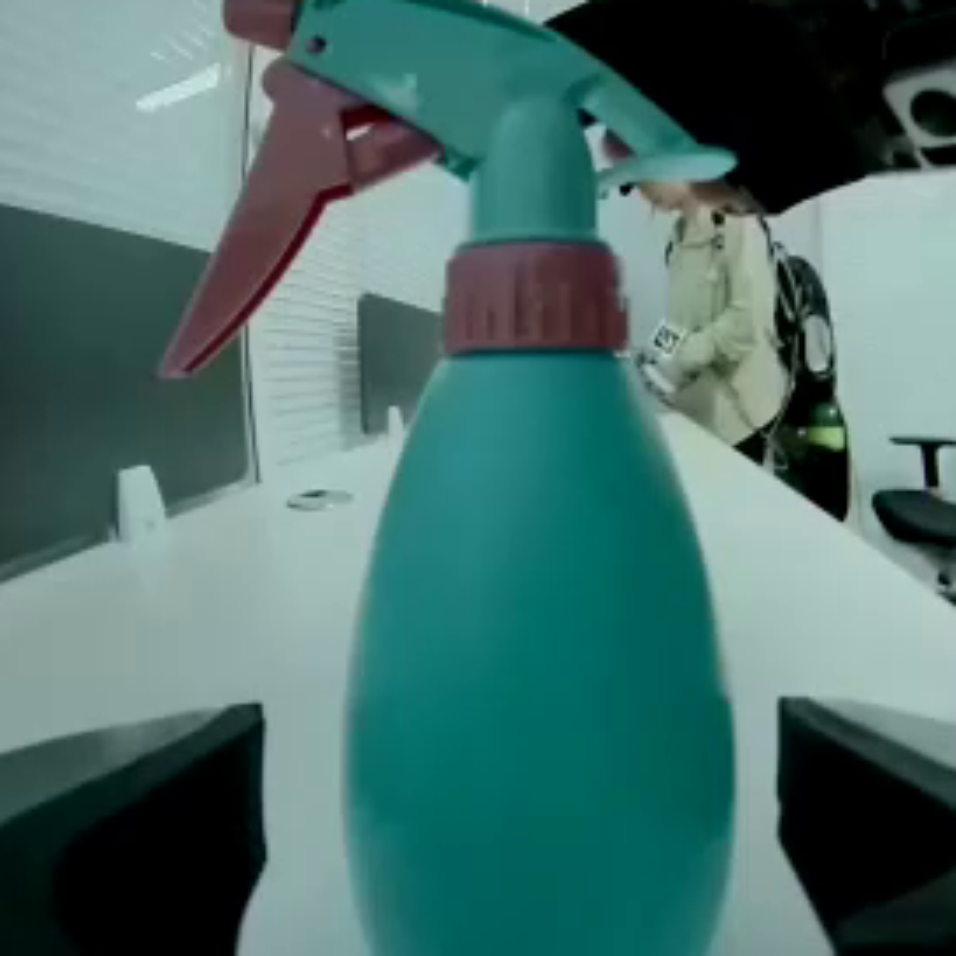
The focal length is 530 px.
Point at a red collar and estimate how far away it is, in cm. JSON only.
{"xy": [541, 299], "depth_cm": 8.9}
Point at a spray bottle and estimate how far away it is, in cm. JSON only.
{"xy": [541, 709], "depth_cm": 7.4}
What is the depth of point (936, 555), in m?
1.163
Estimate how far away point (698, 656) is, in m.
0.086
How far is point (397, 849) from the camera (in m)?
0.079
